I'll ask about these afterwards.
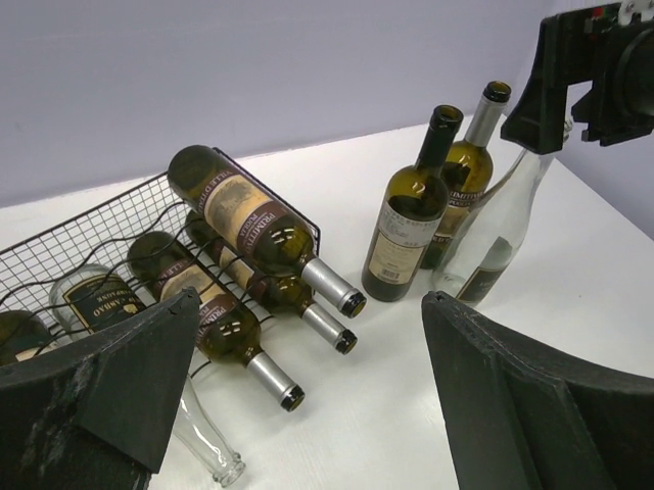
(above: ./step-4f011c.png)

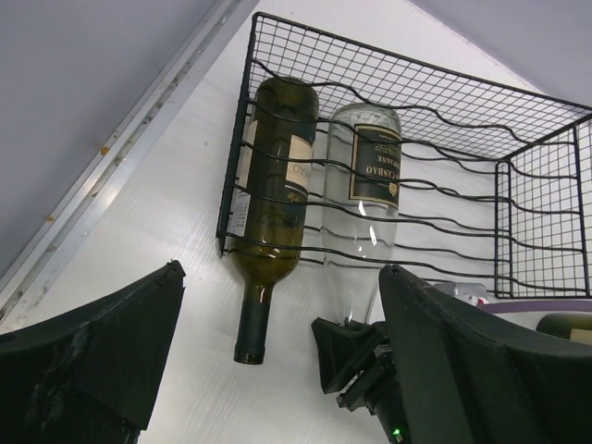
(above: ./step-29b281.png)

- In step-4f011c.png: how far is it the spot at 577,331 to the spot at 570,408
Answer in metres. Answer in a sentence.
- It's about 0.631 meters.
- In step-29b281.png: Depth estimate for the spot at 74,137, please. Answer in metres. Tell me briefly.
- Somewhere near 0.370 meters.
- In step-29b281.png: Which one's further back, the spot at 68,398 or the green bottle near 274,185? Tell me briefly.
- the green bottle near 274,185
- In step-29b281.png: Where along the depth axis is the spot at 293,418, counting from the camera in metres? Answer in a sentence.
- I'd estimate 0.393 meters.
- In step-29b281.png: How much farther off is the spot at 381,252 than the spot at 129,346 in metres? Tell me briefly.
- Roughly 0.292 meters farther from the camera.
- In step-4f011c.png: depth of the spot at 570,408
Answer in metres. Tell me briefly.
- Approximately 0.061 meters.
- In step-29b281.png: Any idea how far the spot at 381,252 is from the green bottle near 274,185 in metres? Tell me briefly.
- Around 0.138 meters, point to point.
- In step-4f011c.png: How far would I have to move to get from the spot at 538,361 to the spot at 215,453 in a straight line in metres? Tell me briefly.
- About 0.396 meters, straight-line.
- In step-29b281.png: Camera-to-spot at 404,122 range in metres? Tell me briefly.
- Approximately 0.493 meters.
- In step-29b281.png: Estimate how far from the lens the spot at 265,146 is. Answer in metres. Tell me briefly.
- About 0.364 meters from the camera.
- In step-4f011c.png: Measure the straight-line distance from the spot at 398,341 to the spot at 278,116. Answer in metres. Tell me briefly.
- Approximately 0.455 meters.
